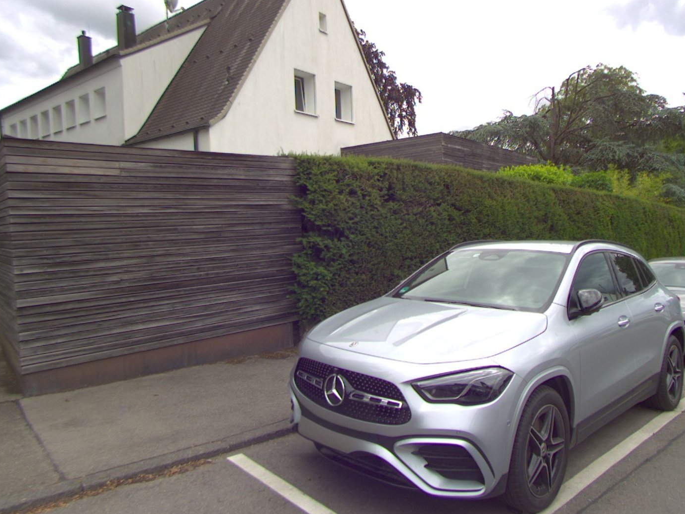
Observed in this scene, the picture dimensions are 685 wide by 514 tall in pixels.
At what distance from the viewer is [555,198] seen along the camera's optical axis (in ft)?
33.0

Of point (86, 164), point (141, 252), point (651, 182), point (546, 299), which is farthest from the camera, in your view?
point (651, 182)

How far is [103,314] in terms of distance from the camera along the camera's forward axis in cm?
496

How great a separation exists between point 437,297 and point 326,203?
2.77 m

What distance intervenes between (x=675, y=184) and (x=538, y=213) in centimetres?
1462

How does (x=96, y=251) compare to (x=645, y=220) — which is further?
(x=645, y=220)

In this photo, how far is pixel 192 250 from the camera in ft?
18.1

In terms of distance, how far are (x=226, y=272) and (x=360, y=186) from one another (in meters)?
2.13

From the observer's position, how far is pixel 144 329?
522 cm

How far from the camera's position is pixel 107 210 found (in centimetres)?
497

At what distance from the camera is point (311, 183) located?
20.7 feet

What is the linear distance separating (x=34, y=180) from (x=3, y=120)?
2242cm

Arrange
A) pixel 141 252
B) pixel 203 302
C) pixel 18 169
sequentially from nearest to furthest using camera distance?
1. pixel 18 169
2. pixel 141 252
3. pixel 203 302

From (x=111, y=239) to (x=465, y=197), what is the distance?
17.4 ft

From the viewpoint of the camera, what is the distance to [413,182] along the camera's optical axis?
23.9ft

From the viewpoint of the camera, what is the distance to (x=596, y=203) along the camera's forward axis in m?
11.4

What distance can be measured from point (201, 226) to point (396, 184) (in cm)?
285

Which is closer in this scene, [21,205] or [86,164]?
[21,205]

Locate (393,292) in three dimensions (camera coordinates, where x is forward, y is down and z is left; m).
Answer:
(4.34, 0.30, -0.45)

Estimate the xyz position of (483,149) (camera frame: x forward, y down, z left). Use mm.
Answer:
(16901, -3591, -4888)

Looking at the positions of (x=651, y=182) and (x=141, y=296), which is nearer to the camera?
(x=141, y=296)

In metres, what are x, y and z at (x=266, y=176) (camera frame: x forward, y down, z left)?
(6.12, -0.96, 0.94)

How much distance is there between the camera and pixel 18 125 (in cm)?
2127
